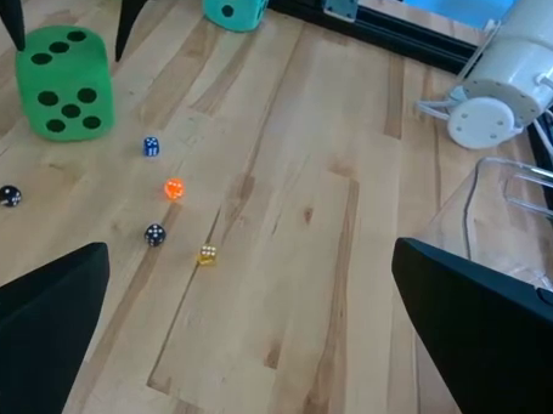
Trimming the image upward from its lower edge, which of the orange die at (174,186) or the fist-sized green die at (63,80) is the first to be trimmed off? Answer in JSON. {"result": "the orange die"}
Suppose the image is a map with north at the bottom. Is the fist-sized green die at (63,80) north of the orange die at (174,186)? Answer in JSON. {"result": "no"}
Which edge should a side-to-side scan start from, left or right, if the fist-sized green die at (63,80) is meant to come after the orange die at (174,186)? Answer in JSON. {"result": "right"}
Which side of the blue die at (150,142) would you tap to send it away from the middle of the picture, right or left? Answer in JSON. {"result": "right"}
Suppose a hand passes sideways just in front of the lens, blocking the blue die at (150,142) earlier than the fist-sized green die at (63,80). From which side, right or left, did it enter? Answer in JSON. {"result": "right"}
